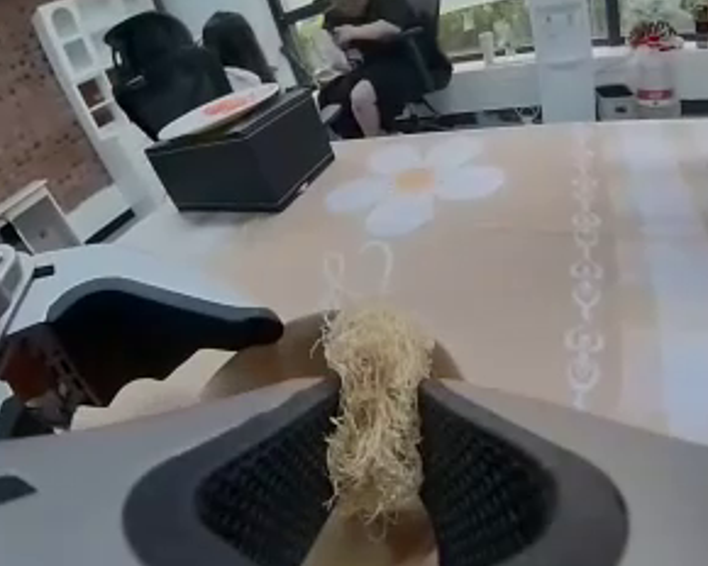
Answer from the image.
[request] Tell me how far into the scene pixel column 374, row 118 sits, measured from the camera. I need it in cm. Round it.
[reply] Approximately 191 centimeters
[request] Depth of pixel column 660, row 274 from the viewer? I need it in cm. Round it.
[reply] Approximately 17 centimeters
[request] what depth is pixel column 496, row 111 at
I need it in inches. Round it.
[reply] Approximately 81 inches
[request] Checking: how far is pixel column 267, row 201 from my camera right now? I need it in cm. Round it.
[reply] Approximately 39 centimeters
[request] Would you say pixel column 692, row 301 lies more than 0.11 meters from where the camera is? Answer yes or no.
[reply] Yes
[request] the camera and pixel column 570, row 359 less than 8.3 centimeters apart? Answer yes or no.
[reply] No
